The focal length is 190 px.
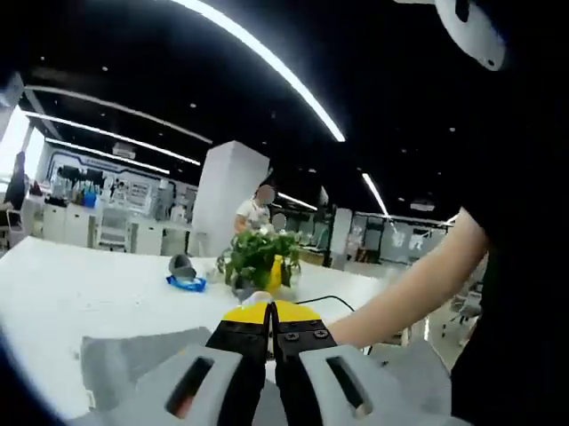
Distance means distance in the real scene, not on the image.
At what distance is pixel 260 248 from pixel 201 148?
13.988 ft

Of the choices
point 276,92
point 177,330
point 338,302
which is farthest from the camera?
point 276,92

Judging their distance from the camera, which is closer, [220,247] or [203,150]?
[220,247]

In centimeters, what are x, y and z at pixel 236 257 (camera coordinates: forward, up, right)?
(80.5, -18.7, -18.3)

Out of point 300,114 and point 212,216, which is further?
point 212,216

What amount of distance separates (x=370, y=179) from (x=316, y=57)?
3382mm

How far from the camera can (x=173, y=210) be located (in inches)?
131.62

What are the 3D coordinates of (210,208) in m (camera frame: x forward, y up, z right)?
(3.472, 0.145, -1.297)

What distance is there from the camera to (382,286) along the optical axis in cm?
122.4

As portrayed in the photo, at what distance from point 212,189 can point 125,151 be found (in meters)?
3.730

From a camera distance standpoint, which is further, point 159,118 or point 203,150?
point 203,150

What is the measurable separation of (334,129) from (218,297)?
2520 mm

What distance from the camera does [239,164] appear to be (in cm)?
363.4

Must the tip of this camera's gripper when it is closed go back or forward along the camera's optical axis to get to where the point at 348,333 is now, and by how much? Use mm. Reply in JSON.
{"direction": "forward", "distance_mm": 84}

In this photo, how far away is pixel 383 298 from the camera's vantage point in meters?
0.215

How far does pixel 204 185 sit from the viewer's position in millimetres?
3831

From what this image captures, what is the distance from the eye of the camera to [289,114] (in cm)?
266.0

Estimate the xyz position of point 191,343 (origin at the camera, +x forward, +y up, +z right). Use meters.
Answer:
(0.348, -0.317, -0.212)

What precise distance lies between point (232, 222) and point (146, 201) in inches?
77.56

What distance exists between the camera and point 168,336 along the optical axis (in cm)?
34.2

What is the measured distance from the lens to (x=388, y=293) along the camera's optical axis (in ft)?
0.712

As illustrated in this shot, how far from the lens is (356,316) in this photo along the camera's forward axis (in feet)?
0.733

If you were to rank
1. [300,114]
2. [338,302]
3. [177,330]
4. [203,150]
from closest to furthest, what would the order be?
[177,330] < [338,302] < [300,114] < [203,150]

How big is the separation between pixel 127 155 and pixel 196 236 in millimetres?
3889

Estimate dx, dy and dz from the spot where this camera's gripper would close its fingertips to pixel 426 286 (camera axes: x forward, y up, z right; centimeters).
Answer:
(4.8, -4.0, 19.4)

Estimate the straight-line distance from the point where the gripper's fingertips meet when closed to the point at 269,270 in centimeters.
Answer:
65.9

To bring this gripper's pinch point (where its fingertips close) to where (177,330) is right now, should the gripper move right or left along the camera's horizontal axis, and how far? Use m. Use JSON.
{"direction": "left", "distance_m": 0.267}
